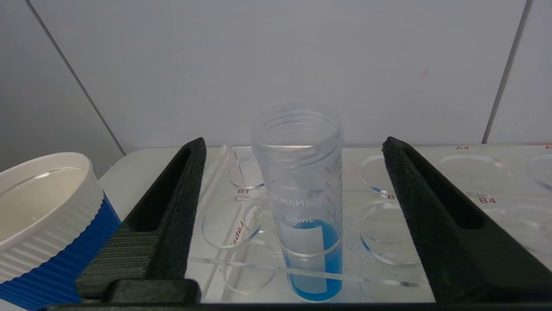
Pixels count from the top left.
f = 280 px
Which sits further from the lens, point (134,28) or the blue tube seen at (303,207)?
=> point (134,28)
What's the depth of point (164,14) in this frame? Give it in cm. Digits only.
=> 23.8
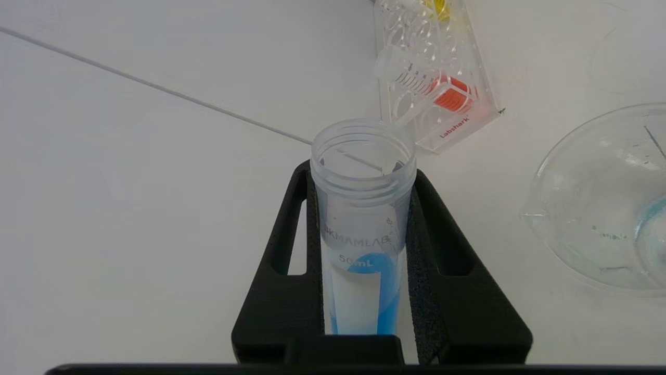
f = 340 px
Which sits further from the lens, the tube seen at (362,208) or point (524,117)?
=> point (524,117)
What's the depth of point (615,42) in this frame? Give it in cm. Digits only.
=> 26.6
